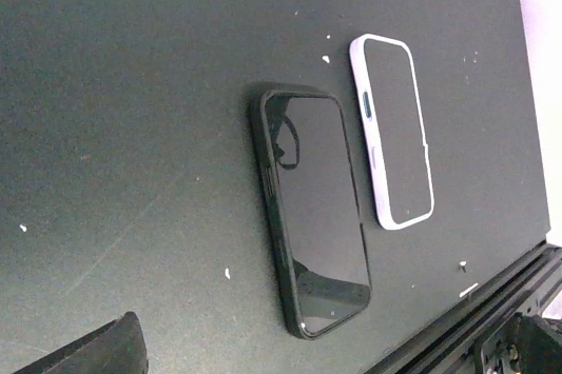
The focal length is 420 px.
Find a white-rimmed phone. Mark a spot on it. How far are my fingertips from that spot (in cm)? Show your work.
Where the fingertips would meet: at (333, 343), depth ≈ 9.6 cm
White-rimmed phone: at (393, 129), depth ≈ 33.1 cm
Forward = object depth - fingertip depth = 33.1 - 9.6 = 23.5 cm
Right of the fingertips ≈ 4.9 cm
Down from the fingertips ≈ -9.0 cm
Total distance = sqrt(forward^2 + right^2 + down^2) = sqrt(23.5^2 + 4.9^2 + (-9.0)^2) = 25.6 cm
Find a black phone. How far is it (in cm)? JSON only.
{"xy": [311, 208], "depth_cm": 26.2}
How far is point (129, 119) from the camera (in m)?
0.19
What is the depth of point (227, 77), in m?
0.23
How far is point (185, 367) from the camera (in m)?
0.20
